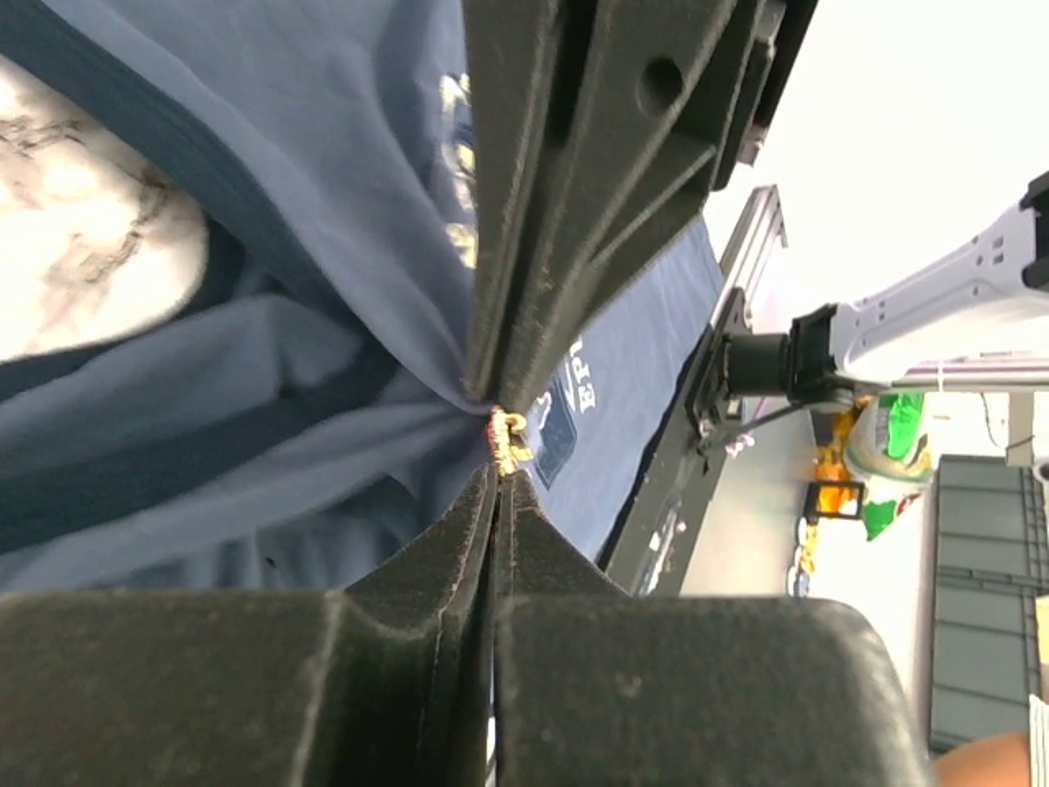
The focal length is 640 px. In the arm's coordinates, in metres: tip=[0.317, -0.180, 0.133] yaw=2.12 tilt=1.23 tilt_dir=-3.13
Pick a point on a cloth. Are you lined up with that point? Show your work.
Cloth: at (333, 492)
Spot straight below the gripper: (384, 477)
Offset right in the image ~ -0.012 m
Offset up in the image ~ -0.004 m
Image right, in the arm's axes = (cos(yaw), sin(yaw)) = (cos(2.12), sin(2.12)) = (-0.522, 0.853)
Image up, in the arm's axes = (-sin(yaw), cos(yaw)) = (-0.853, -0.522)
Move = offset right * image right + offset up * image up = -0.012 * (-0.522, 0.853) + (-0.004) * (-0.853, -0.522) = (0.010, -0.008) m
Target = tip + move = (0.317, -0.180) + (0.010, -0.008) = (0.327, -0.188) m
Length of the move = sqrt(0.010**2 + (-0.008)**2) = 0.013 m
Lined up (within 0.02 m)? 0.013 < 0.02, so yes
